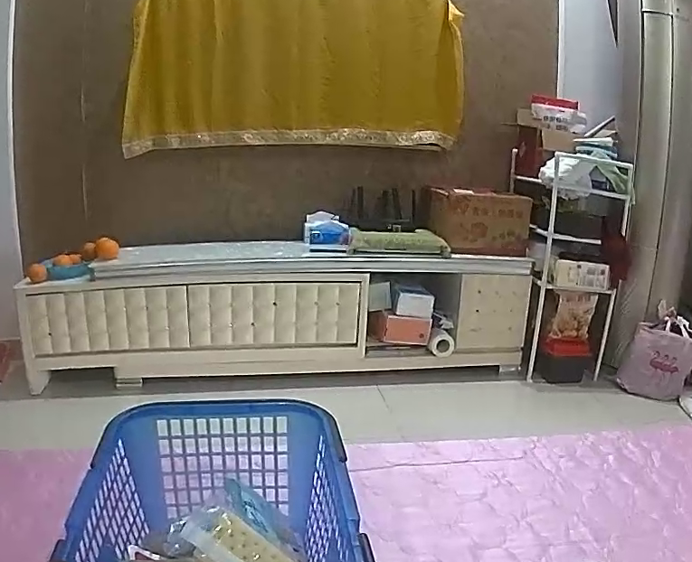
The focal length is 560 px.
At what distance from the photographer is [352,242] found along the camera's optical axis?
65.56 inches

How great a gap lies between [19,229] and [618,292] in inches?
82.88

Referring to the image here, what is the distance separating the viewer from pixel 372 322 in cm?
174.2

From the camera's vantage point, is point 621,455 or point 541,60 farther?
point 541,60

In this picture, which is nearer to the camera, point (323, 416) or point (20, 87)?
point (323, 416)

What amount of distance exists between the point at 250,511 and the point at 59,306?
1.381 meters

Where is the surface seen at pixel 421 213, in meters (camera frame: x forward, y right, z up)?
(1.942, 0.262, 0.242)

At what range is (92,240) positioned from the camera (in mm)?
1812

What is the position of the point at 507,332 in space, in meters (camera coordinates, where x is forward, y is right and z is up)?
(1.786, 0.537, -0.159)

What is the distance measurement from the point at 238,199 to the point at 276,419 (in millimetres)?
1528

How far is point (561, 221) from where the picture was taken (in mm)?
1682

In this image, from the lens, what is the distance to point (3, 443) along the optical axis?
1.251 metres

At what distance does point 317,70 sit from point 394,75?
0.837ft

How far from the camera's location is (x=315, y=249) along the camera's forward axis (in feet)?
5.527

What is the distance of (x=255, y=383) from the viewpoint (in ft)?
5.428

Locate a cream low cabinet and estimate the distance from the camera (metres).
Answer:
(259,319), 1.622 metres

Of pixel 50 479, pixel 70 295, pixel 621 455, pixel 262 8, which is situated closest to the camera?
pixel 50 479

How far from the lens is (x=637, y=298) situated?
1748mm
